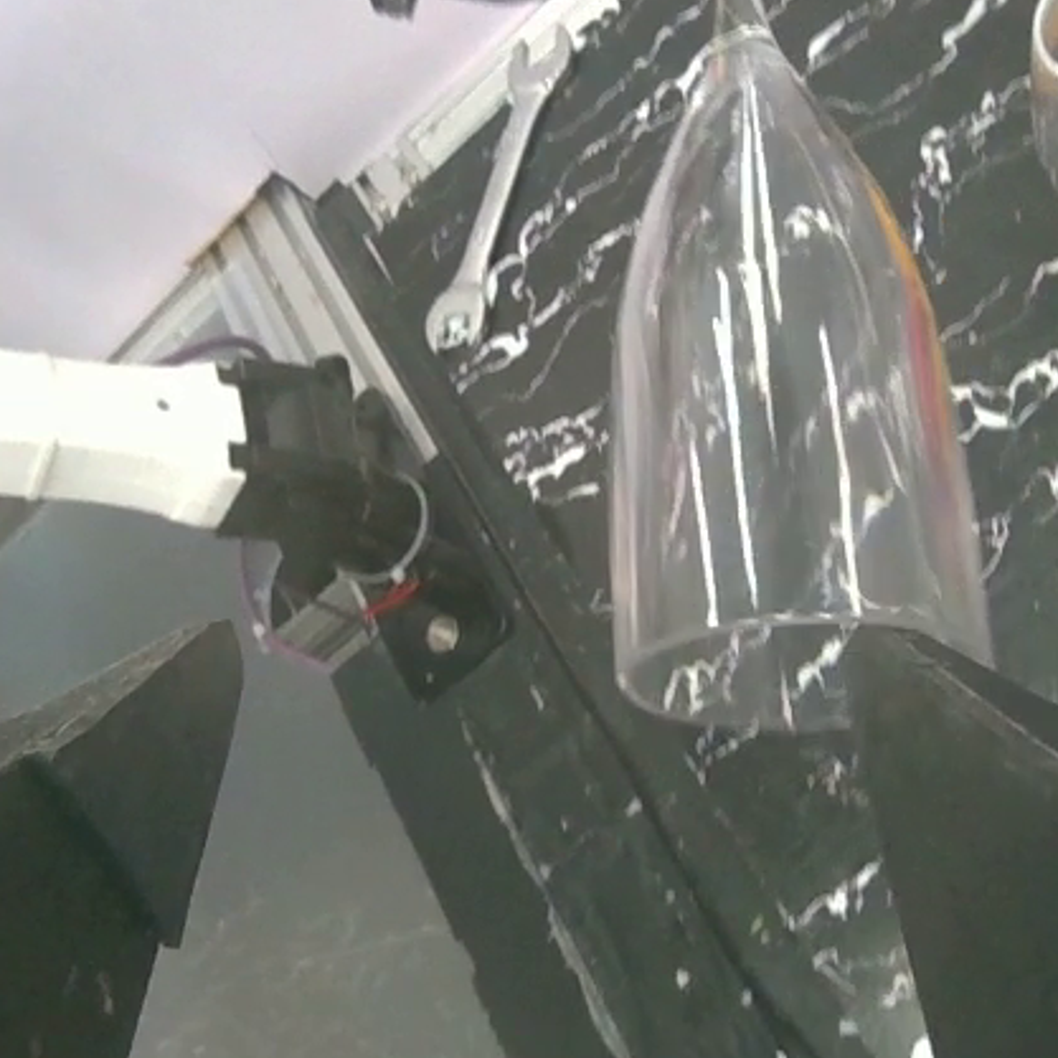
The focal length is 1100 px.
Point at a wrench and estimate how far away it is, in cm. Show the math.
Location: (463, 303)
Opposite edges: (446, 352), (541, 63)
Apparent size = √((541 − 446)² + (352 − 63)²) = 304 px
Real size ≈ 20.0 cm
Distance from the camera = focal length × real size ÷ apparent size = 1100 × 20.0 ÷ 304 = 72.4 cm
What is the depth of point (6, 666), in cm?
78.8
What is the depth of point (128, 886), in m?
0.108
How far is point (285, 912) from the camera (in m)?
0.598
